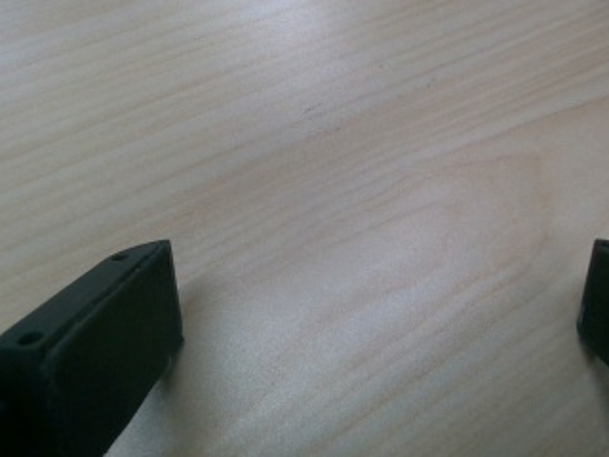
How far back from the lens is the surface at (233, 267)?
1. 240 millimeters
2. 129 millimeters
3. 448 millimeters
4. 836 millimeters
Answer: 2
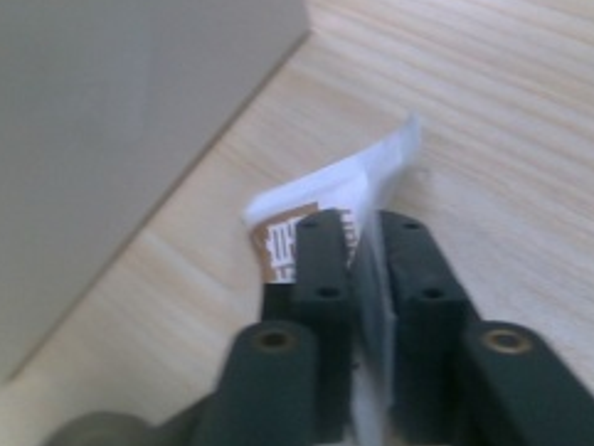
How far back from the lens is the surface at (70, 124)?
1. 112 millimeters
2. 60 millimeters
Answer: 1
